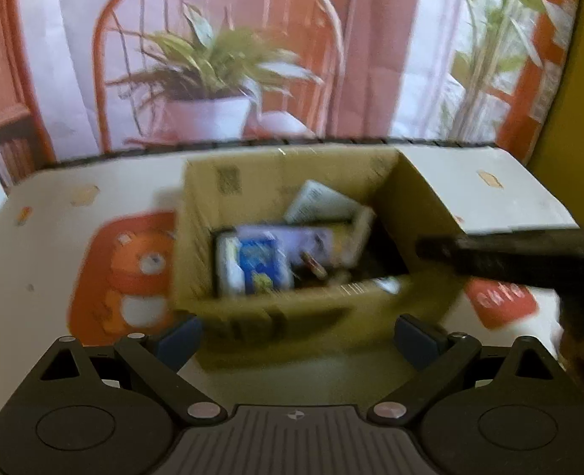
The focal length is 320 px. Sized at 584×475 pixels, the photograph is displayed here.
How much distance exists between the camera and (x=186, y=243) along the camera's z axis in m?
0.20

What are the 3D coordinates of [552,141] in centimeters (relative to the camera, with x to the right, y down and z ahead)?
(57.6, -21.6, 50.2)

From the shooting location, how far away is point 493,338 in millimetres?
250

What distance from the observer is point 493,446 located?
1.62 inches

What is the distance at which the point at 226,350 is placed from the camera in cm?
19.5

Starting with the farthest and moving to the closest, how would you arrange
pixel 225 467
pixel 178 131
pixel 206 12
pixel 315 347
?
1. pixel 178 131
2. pixel 206 12
3. pixel 315 347
4. pixel 225 467

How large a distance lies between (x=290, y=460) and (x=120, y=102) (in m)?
0.55

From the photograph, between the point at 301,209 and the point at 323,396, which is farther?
the point at 301,209

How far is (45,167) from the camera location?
1.503 feet

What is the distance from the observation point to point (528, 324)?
25.9 cm

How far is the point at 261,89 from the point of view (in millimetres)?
459

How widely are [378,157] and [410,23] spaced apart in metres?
0.30

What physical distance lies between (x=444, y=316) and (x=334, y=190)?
15.4 centimetres

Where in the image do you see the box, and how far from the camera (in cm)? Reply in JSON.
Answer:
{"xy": [285, 307], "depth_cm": 16.8}

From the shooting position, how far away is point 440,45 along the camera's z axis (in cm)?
41.6

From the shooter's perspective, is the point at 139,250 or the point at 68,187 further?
the point at 68,187

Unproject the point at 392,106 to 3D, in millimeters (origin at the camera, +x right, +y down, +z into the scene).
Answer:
(174, -229, 502)

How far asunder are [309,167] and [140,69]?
339 millimetres
